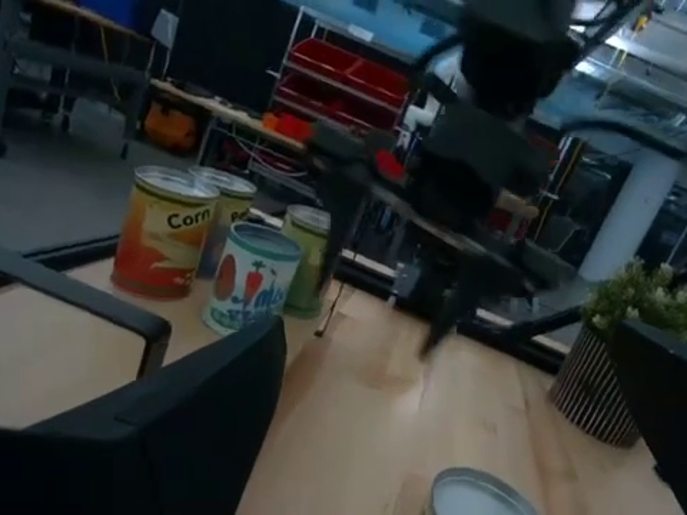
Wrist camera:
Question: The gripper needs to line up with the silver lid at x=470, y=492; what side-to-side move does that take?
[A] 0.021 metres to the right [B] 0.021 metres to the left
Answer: A

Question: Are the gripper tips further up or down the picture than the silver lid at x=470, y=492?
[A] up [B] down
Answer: A

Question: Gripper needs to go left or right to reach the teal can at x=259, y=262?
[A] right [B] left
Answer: B

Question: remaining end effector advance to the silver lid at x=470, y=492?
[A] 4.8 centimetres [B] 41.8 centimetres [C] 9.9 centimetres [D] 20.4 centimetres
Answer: C

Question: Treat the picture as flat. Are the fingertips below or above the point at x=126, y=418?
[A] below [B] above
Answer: B

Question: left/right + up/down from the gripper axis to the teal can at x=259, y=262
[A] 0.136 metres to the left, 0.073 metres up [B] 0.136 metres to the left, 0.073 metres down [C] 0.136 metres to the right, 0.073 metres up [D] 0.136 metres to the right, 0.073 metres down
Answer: B

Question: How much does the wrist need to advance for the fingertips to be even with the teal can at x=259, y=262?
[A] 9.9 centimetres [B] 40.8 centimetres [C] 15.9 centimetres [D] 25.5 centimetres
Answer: D

